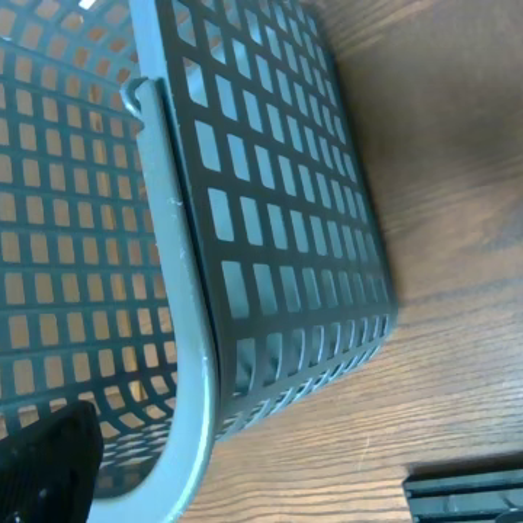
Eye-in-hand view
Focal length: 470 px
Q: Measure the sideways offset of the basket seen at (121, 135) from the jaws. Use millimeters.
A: left: 191
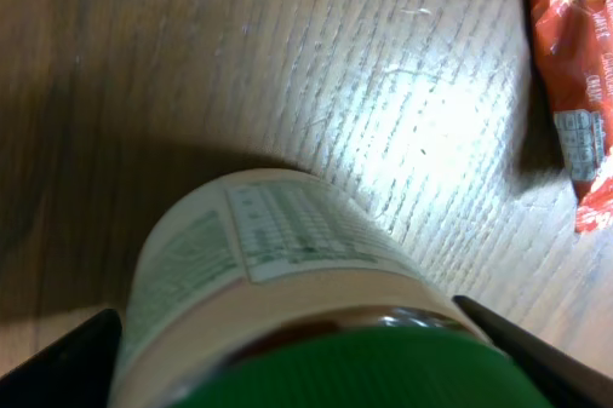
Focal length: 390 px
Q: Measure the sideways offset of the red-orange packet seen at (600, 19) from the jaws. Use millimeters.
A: right: 79
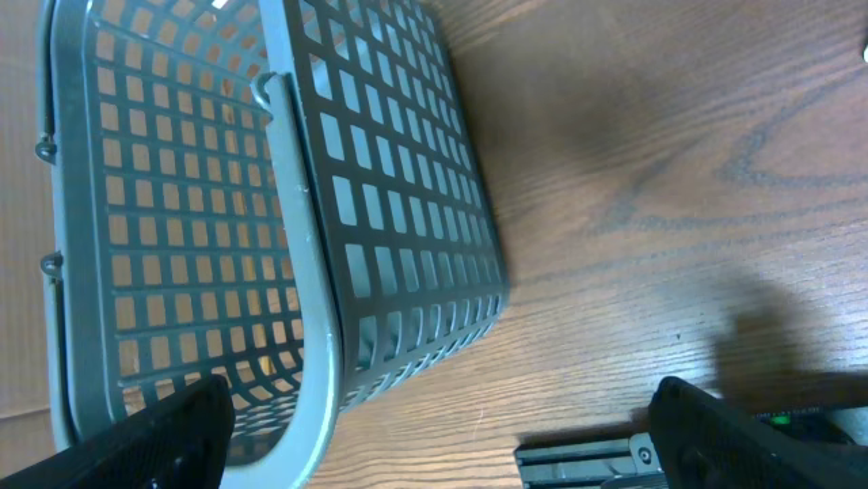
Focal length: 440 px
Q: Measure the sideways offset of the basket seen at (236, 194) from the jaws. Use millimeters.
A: left: 185
